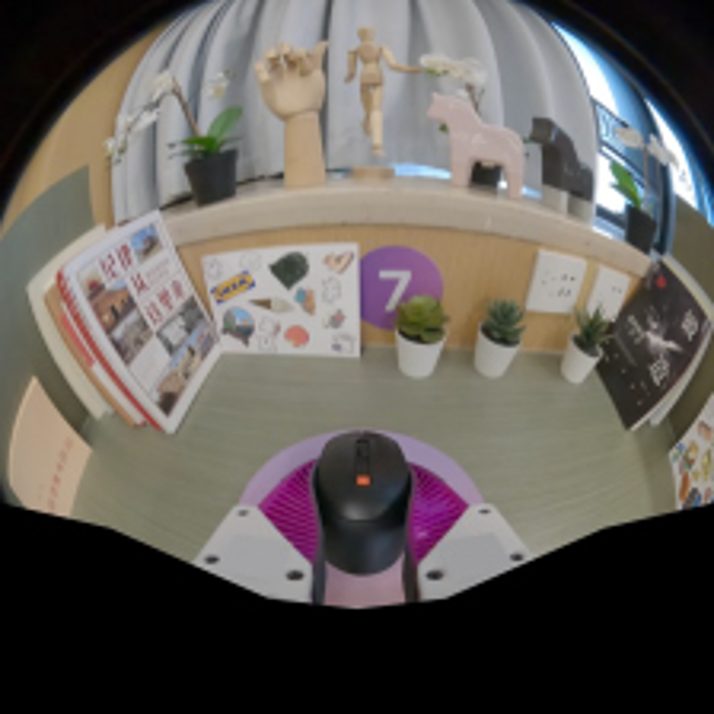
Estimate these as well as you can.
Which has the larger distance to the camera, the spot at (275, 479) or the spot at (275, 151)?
spot at (275, 151)
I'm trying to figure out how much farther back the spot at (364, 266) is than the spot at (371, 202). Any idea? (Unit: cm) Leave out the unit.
5.1
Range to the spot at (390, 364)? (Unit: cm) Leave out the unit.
36.4
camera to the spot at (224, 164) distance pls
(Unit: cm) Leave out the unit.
28.9
